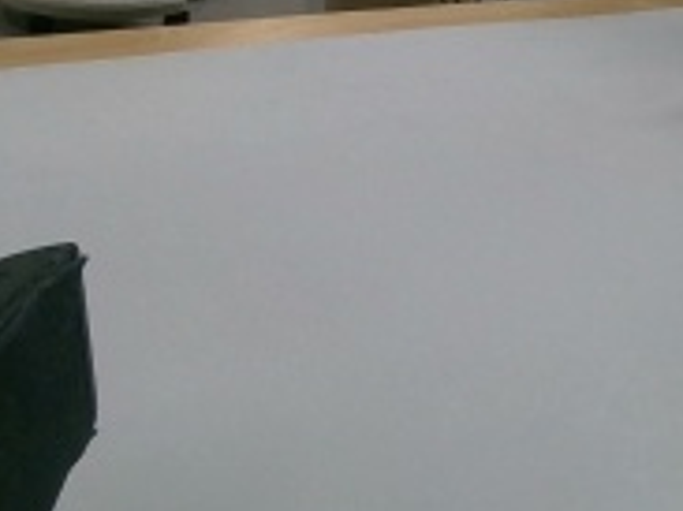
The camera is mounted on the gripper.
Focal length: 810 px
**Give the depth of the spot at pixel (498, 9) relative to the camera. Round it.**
0.60m.

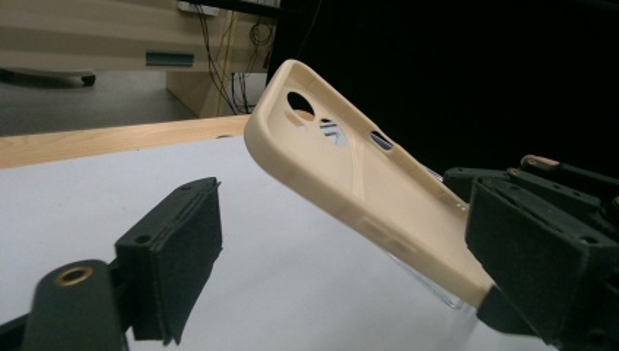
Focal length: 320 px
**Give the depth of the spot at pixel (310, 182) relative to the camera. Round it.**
0.11m.

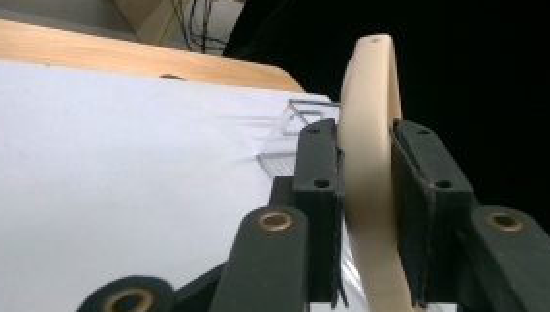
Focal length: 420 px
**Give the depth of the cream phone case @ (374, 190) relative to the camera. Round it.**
0.09m.

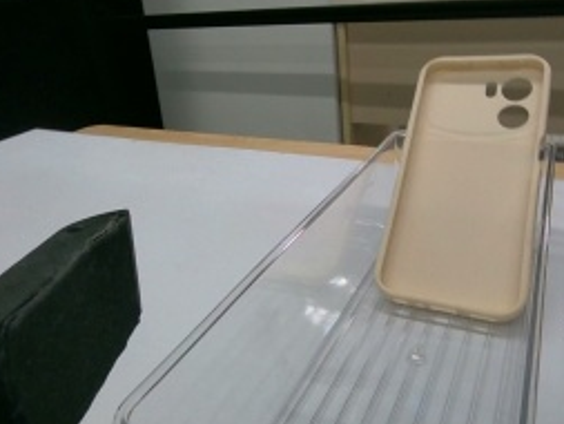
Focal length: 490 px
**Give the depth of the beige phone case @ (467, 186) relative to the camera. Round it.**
0.28m.

